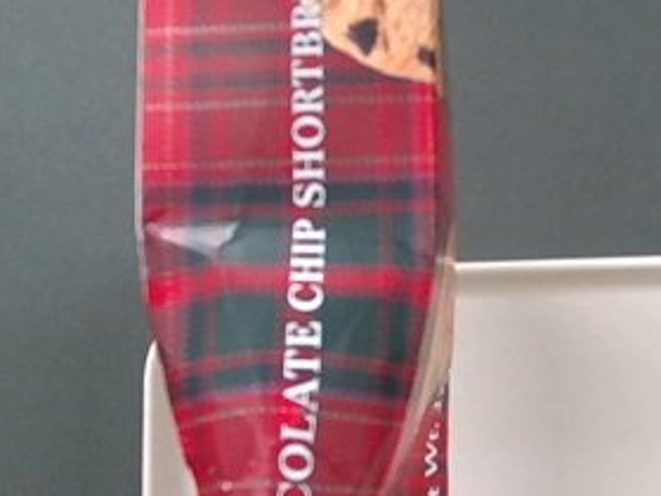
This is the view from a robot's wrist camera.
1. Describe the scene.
A shiny plaid packet of shortbread stands upright in the middle of the view, with its lettering running up its side. A plain off-white object, perhaps a container, is around its lower part. The background is a plain dark grey-green surface.
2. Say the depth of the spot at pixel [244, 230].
around 0.098 m
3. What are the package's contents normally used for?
Eating as a snack
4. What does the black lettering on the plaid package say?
The lettering is white, not black, and the visible part reads "COLATE CHIP SHORTBR".
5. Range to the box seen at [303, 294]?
around 0.095 m
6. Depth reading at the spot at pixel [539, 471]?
around 0.273 m
